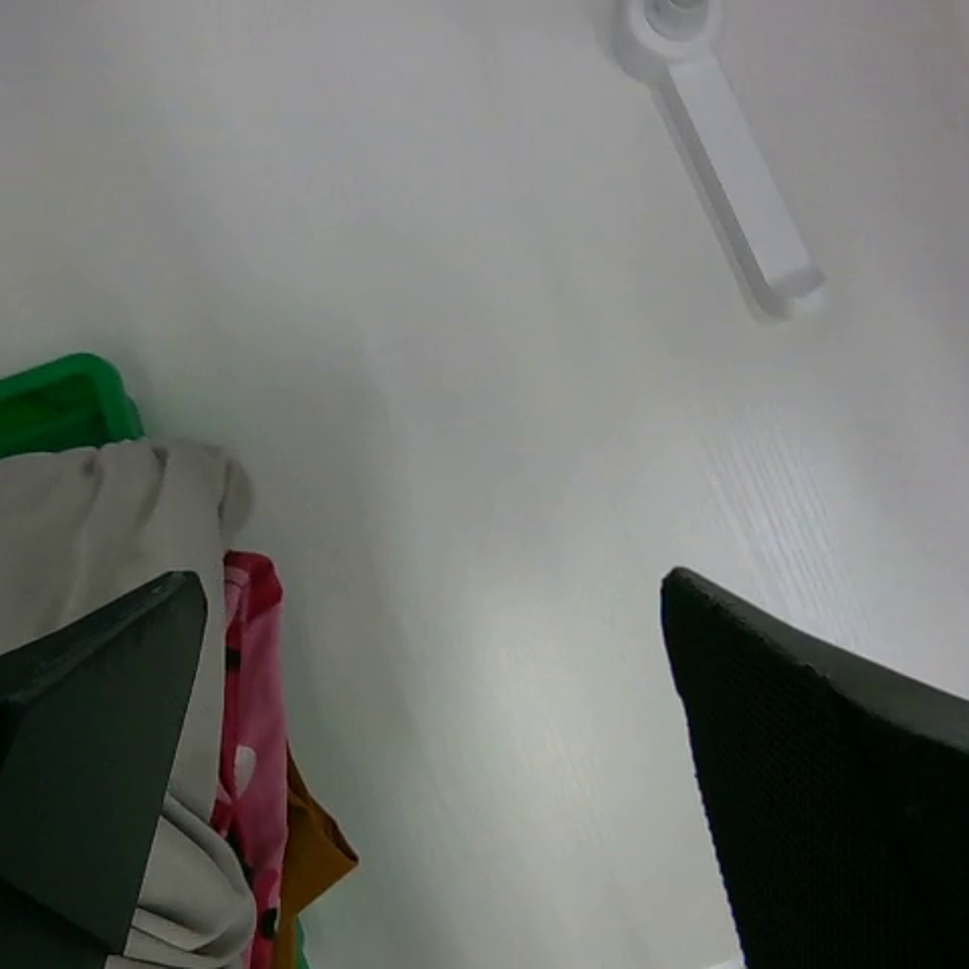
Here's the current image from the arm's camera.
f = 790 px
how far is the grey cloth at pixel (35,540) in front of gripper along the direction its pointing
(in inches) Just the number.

3.5

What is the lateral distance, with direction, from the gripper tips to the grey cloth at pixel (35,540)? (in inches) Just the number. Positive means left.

+5.7

